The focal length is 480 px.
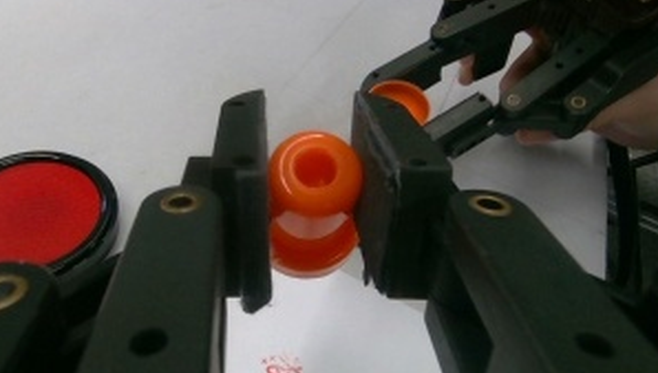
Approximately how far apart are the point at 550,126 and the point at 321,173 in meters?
0.131

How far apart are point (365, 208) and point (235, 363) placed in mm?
113

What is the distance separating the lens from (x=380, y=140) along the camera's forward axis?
0.298 feet

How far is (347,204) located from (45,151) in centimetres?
17.1

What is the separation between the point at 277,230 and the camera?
0.334 ft

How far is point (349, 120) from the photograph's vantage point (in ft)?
0.956

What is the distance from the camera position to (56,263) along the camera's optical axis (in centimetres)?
17.3

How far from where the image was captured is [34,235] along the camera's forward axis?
0.590ft

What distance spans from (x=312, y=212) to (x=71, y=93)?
0.214m

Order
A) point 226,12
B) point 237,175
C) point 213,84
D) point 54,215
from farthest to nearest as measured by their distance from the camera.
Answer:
point 226,12
point 213,84
point 54,215
point 237,175

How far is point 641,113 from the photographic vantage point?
0.226 metres

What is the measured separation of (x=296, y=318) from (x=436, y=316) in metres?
0.125

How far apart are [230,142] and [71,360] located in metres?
0.043

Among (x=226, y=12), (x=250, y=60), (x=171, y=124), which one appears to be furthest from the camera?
(x=226, y=12)

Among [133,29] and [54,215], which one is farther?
[133,29]

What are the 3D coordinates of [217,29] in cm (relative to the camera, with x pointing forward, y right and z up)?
(32.2, -7.7, 10.8)

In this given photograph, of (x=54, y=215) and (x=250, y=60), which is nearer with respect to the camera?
(x=54, y=215)

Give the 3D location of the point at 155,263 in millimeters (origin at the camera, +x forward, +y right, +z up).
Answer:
(59, -22, -10)

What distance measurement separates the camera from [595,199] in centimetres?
29.6

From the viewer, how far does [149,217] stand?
0.069m

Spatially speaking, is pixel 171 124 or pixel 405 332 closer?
pixel 405 332

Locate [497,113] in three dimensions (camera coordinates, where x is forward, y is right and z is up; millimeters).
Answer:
(195, 65, 29)

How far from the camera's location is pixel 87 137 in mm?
233
